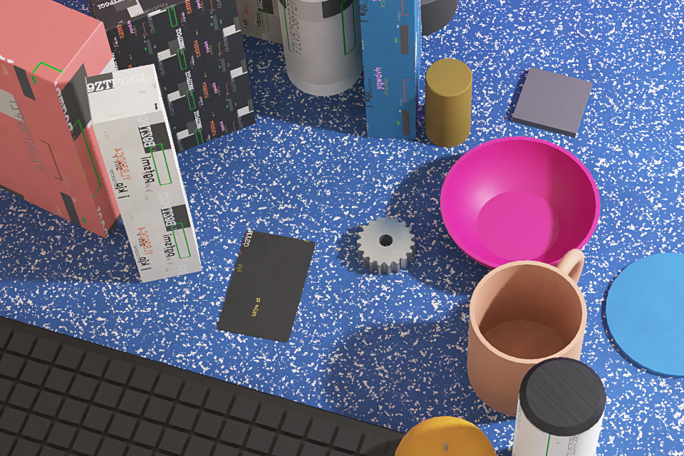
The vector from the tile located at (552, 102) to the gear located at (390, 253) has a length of 19 cm.
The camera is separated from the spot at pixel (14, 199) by 122 cm.
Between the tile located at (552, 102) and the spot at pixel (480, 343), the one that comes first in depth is the spot at pixel (480, 343).
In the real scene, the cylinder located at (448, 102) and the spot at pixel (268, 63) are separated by 18 cm, point to point.
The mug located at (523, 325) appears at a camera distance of 114 cm.
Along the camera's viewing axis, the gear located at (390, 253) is 116 cm out.
